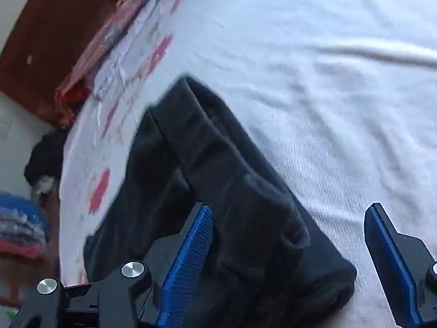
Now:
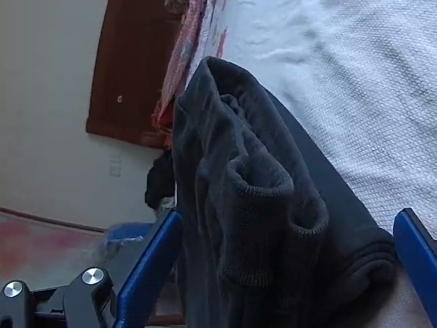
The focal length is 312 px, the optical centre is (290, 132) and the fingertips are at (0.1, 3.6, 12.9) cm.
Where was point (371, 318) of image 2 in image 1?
[323, 326]
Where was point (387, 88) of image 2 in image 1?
[368, 157]
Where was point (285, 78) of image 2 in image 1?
[257, 115]
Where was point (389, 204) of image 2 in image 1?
[354, 242]
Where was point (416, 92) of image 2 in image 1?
[392, 168]
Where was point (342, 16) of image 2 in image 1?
[336, 87]
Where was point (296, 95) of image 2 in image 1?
[269, 135]
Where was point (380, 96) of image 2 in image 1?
[361, 162]
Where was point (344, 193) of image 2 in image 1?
[314, 226]
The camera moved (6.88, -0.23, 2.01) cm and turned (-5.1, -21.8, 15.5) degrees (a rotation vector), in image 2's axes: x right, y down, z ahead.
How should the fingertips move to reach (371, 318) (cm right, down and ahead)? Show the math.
Match in image 1: (323, 326)
Lens distortion: large, but it has little effect on this depth
With the camera's turn undone = (323, 326) rotated by (5.1, 21.8, -15.5) degrees = (504, 282)
Shift in x = 504 - 371 = 133 px
Pixels from centre = 504 - 290 = 214 px
Depth = (focal length * move right - pixels from centre * move ahead) / shift = (312 * 6.88 - 214 * 2.01) / 133 = (2146.56 - 430.14) / 133 = 1716.42 / 133 = 12.9 cm
Right of the camera ~ 4.0 cm
Down from the camera ~ 9.1 cm
Offset = (right, down, depth) - fingertips = (4.0, 9.1, 12.9) - (0.1, 3.6, 12.9) = (3.9, 5.5, 0.0) cm
Between the fingers? no
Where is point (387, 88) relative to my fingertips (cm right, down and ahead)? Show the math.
Match in image 1: (368, 157)
Lens distortion: small
With the camera's turn undone = (368, 157) rotated by (5.1, 21.8, -15.5) degrees = (515, 87)
Shift in x = 515 - 387 = 128 px
Pixels from centre = 515 - 290 = 225 px
Depth = (focal length * move right - pixels from centre * move ahead) / shift = (312 * 6.88 - 225 * 2.01) / 128 = (2146.56 - 452.25) / 128 = 1694.31 / 128 = 13.2 cm
Right of the camera ~ 4.3 cm
Down from the camera ~ -2.0 cm
Offset = (right, down, depth) - fingertips = (4.3, -2.0, 13.2) - (0.1, 3.6, 12.9) = (4.2, -5.6, 0.3) cm
Between the fingers? no
